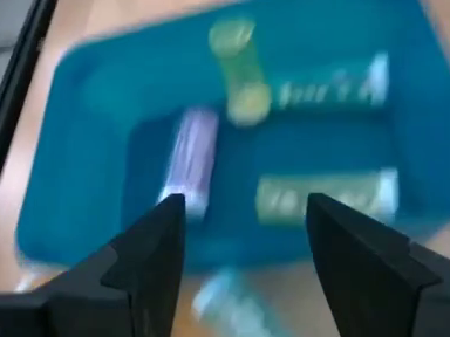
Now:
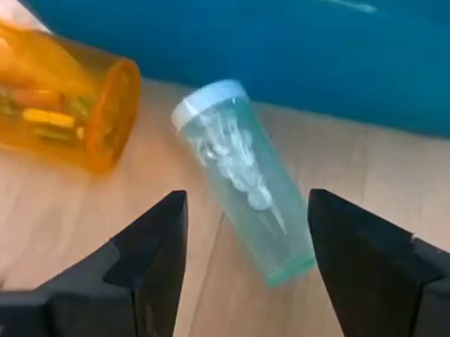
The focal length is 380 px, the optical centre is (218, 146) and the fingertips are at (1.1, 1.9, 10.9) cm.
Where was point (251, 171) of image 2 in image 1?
[259, 332]
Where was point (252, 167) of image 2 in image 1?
[259, 328]
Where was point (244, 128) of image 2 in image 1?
[245, 297]
